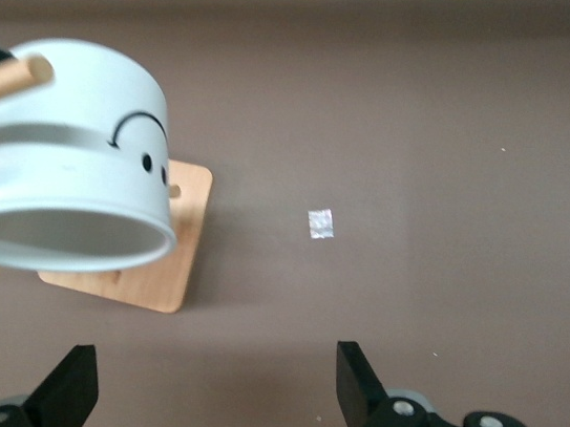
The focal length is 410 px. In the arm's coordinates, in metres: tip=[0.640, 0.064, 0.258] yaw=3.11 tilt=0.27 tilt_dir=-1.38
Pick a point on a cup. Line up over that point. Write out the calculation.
Cup: at (64, 163)
Where the gripper would land: (252, 302)
Gap right in the image ≈ -0.055 m
Gap up in the image ≈ 0.074 m
Image right, in the arm's axes = (cos(yaw), sin(yaw)) = (cos(3.11), sin(3.11)) = (-1.000, 0.032)
Image up, in the arm's axes = (-sin(yaw), cos(yaw)) = (-0.032, -1.000)
Move = gap right · image right + gap up · image up = -0.055 · (-1.000, 0.032) + 0.074 · (-0.032, -1.000) = (0.053, -0.076) m
Target = tip + move = (0.640, 0.064) + (0.053, -0.076) = (0.693, -0.012) m
Distance to move = √(0.053² + (-0.076)²) = 0.093 m
Lined up before moving (within 0.02 m)? 0.093 ≥ 0.02, so no
